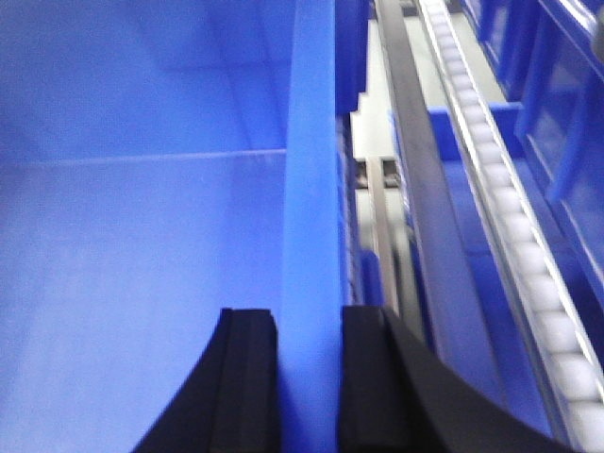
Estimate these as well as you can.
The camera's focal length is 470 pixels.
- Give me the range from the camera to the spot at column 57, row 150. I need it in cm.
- 33.6 cm or so.
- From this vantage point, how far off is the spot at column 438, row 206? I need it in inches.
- The spot at column 438, row 206 sits about 16.1 in away.
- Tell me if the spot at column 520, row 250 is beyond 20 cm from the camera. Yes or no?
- Yes.
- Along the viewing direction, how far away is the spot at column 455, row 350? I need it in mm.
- Approximately 314 mm.
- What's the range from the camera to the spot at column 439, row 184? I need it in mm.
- The camera is 427 mm from the spot at column 439, row 184.
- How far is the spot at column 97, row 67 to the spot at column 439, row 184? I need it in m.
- 0.294 m or so.
